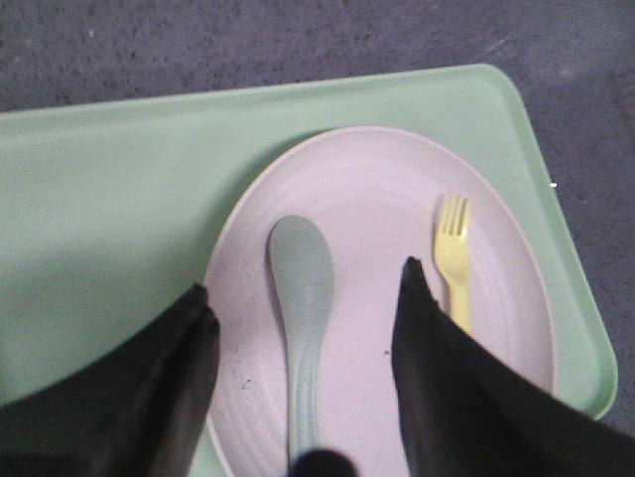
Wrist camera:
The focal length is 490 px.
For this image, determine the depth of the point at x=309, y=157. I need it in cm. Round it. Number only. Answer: 25
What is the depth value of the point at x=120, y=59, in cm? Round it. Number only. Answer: 24
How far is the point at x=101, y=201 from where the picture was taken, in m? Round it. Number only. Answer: 0.21
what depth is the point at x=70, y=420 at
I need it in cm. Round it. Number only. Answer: 7
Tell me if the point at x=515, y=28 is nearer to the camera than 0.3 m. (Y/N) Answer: N
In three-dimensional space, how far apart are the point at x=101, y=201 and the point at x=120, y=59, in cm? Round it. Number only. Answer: 7
